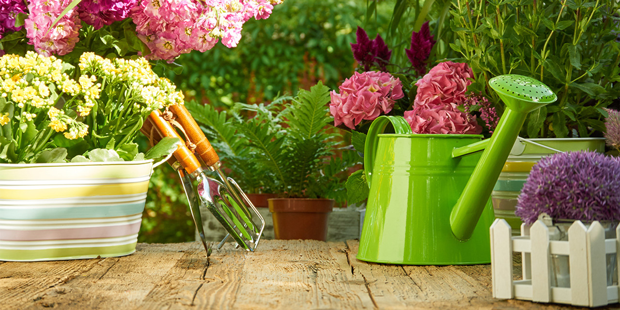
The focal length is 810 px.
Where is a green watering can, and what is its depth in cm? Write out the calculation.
Pixel: (439, 184)
Edges: (368, 260), (535, 80)
Apparent size = sqrt((535 - 368)**2 + (260 - 80)**2) = 246 px
Physical size ~ 35.6 cm
Depth = focal length * physical size / apparent size = 810 * 35.6 / 246 = 117.2 cm
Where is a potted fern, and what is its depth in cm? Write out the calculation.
Pixel: (286, 157)
Edges: (237, 104), (332, 208)
Apparent size = sqrt((332 - 237)**2 + (208 - 104)**2) = 141 px
Physical size ~ 29.2 cm
Depth = focal length * physical size / apparent size = 810 * 29.2 / 141 = 167.7 cm
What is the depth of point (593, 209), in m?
0.946
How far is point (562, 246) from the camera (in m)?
0.938
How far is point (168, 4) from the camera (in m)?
1.265
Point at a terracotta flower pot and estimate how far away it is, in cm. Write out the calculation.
Pixel: (301, 217)
Edges: (272, 217), (327, 219)
Apparent size = sqrt((327 - 272)**2 + (219 - 217)**2) = 55 px
Physical size ~ 10.6 cm
Depth = focal length * physical size / apparent size = 810 * 10.6 / 55 = 156.1 cm
